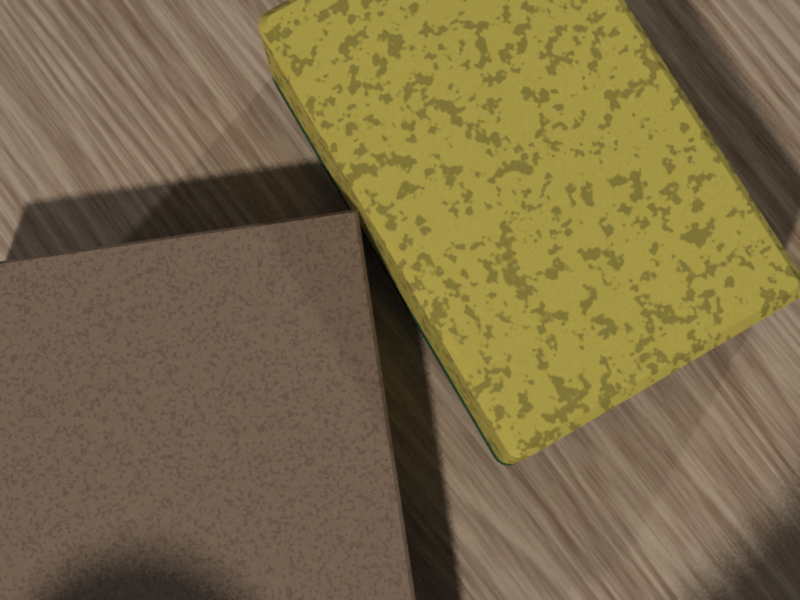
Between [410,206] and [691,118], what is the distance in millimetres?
63

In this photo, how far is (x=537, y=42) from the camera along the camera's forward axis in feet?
0.886

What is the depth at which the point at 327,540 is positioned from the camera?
0.866 feet

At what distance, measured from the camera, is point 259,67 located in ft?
1.009

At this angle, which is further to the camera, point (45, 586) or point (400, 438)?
point (400, 438)

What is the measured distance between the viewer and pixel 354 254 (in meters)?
0.274

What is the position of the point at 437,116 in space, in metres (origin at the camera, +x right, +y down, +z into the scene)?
(0.008, -0.039, 0.267)

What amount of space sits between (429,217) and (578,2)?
0.058 m

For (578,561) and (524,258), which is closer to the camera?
(524,258)

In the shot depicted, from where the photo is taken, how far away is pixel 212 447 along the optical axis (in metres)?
0.267

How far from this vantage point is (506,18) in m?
0.271

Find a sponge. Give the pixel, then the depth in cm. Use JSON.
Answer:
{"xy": [530, 197], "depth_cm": 26.4}

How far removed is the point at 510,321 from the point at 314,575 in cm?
6.7

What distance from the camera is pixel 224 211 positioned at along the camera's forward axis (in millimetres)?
301

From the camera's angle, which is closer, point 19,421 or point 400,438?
point 19,421

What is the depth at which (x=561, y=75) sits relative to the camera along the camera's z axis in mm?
269

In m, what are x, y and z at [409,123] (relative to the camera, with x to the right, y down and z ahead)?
(0.002, -0.037, 0.267)

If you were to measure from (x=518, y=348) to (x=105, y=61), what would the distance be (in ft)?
0.419
